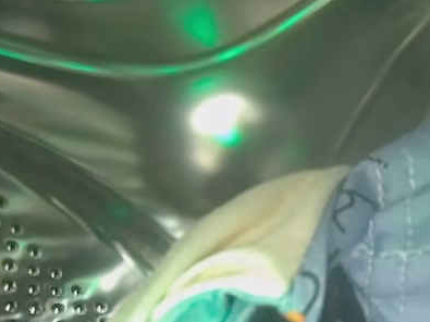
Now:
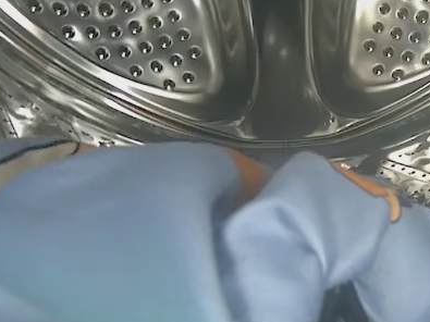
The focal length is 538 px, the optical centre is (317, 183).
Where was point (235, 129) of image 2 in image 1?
out of view
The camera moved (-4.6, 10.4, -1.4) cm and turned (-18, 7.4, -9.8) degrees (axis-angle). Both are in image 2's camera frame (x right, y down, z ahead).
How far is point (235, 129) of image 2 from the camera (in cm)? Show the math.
Same point in image 1: out of view, so can't triangulate
Depth by eye ~ 45.9 cm
